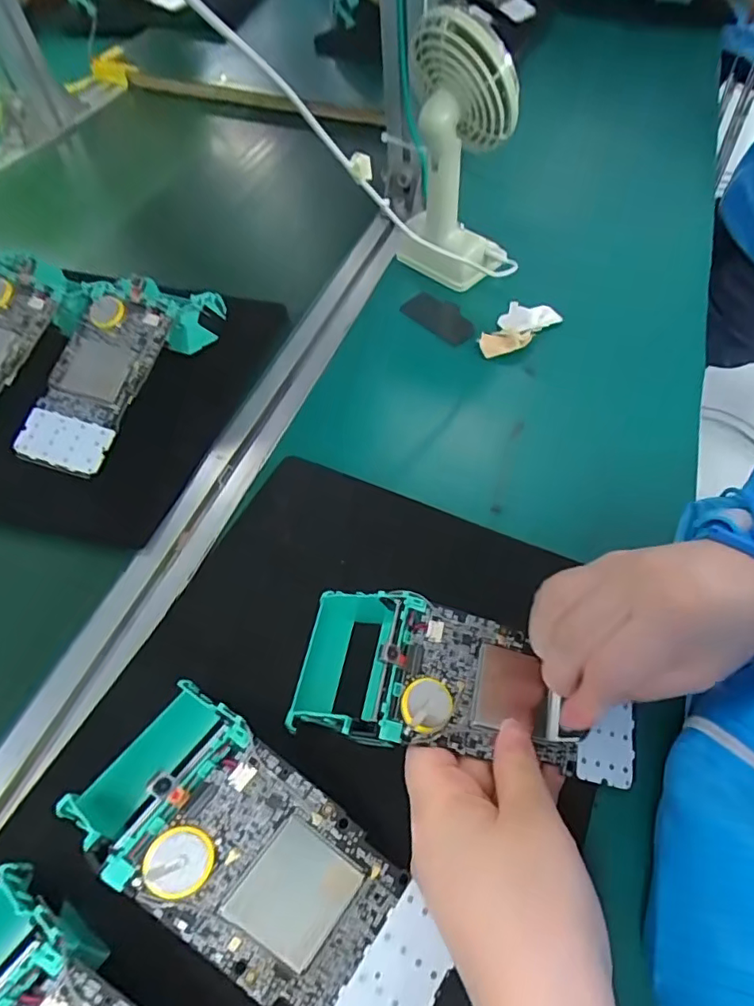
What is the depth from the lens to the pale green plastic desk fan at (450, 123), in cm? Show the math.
Opposite edges: (462, 8), (455, 292)
Real size across the line of sight ≈ 23.4 cm
Apparent size = sqrt((462 - 455)^2 + (292 - 8)^2) = 284 px
Focal length ≈ 550 px
Depth = focal length * real size / apparent size = 550 * 23.4 / 284 = 45.3 cm
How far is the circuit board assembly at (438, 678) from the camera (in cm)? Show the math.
Opposite edges: (304, 654), (632, 711)
Real size across the line of sight ≈ 16.7 cm
Apparent size = sqrt((632 - 304)^2 + (711 - 654)^2) = 333 px
Depth = focal length * real size / apparent size = 550 * 16.7 / 333 = 27.6 cm
